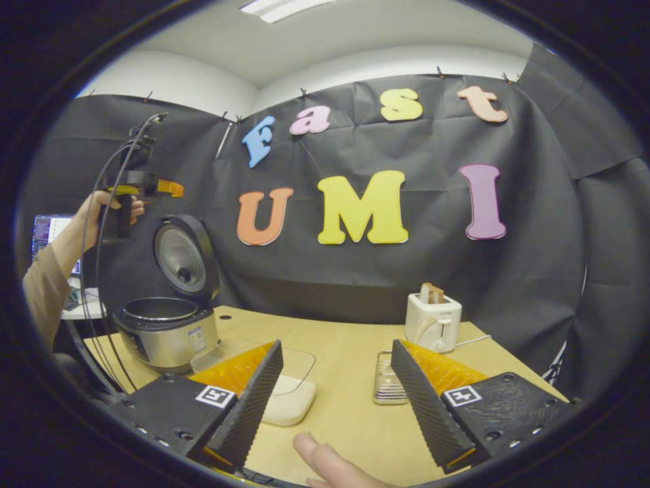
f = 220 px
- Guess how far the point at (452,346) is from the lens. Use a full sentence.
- The image puts the point at (452,346) at a depth of 0.458 m.
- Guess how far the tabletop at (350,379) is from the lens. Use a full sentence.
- The image puts the tabletop at (350,379) at a depth of 0.403 m.
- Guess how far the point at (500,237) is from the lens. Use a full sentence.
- The image puts the point at (500,237) at a depth of 0.603 m.
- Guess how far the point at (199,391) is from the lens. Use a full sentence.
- The image puts the point at (199,391) at a depth of 0.059 m.
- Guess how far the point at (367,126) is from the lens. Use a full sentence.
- The image puts the point at (367,126) at a depth of 0.850 m.
